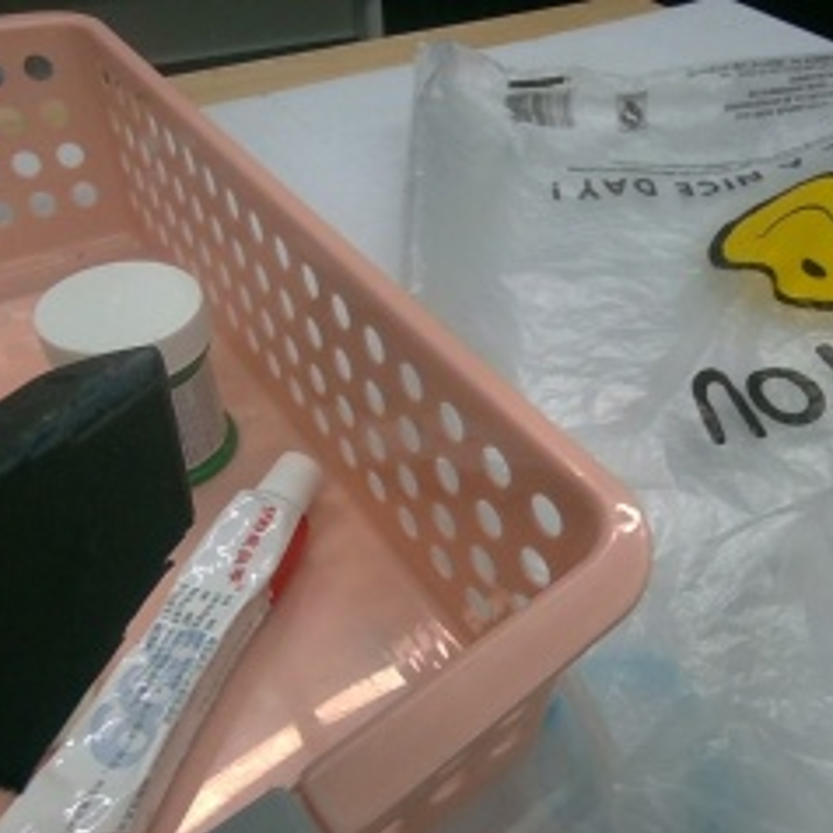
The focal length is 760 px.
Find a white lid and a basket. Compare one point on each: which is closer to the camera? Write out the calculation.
White lid: at (124, 306), depth ≈ 19.4 cm
Basket: at (64, 169), depth ≈ 28.2 cm
Comparison: 19.4 < 28.2
Answer: white lid
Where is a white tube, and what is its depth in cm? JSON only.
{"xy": [96, 792], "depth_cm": 14.9}
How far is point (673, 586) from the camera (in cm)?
21.1
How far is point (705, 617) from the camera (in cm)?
20.5
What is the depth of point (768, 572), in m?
0.22
